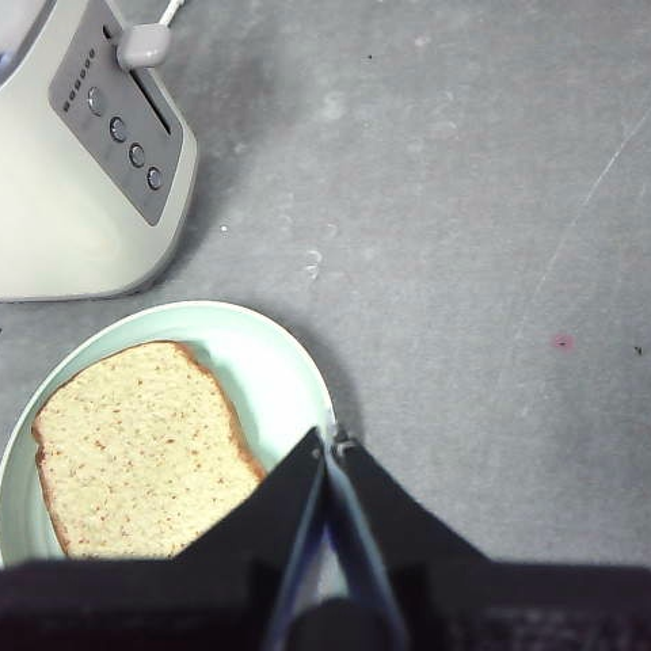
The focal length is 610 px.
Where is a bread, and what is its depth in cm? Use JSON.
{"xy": [144, 457], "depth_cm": 33.6}
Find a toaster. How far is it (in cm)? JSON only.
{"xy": [41, 159], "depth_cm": 30.3}
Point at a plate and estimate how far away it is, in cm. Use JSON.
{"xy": [273, 385], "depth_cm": 36.1}
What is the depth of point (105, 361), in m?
0.37
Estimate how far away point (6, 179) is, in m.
0.30
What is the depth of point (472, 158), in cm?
40.7
